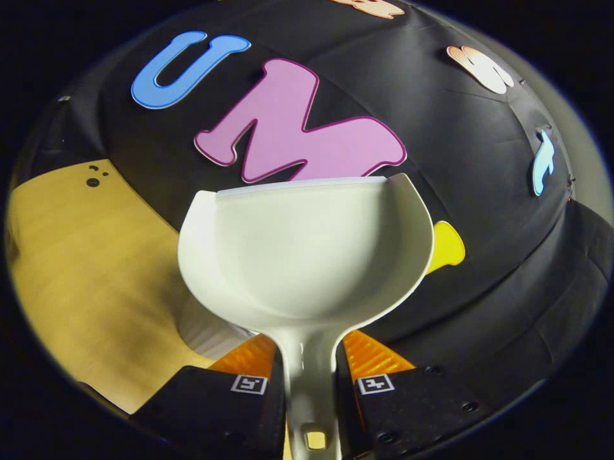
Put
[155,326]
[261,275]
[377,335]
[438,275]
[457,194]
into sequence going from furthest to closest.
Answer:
[377,335] → [438,275] → [457,194] → [155,326] → [261,275]

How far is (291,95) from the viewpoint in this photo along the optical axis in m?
0.335

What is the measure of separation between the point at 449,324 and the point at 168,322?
92.6cm

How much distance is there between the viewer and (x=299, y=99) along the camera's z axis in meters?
0.340

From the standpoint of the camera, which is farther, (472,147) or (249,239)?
(472,147)

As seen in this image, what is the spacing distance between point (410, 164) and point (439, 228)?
0.621ft

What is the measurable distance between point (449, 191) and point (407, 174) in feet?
0.401

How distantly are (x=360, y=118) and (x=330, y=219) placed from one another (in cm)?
31.4

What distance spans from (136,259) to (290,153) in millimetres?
489

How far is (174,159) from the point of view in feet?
1.390

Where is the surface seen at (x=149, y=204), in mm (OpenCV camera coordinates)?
(-496, -95, 501)

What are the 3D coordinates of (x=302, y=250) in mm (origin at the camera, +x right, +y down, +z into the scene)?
(-3, 20, 170)

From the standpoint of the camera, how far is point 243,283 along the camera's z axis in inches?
6.33

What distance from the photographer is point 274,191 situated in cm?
19.4

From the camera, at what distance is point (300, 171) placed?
0.415 metres

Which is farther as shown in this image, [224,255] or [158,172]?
[158,172]

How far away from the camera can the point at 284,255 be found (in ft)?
0.557

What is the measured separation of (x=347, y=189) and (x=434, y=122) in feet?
1.170

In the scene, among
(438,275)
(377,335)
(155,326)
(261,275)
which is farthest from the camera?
(377,335)

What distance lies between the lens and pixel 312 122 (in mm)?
363

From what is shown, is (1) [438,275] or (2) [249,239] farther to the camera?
(1) [438,275]

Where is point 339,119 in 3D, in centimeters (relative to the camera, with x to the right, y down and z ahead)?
(6.5, -25.4, 35.5)

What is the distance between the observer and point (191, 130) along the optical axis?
38.4 centimetres
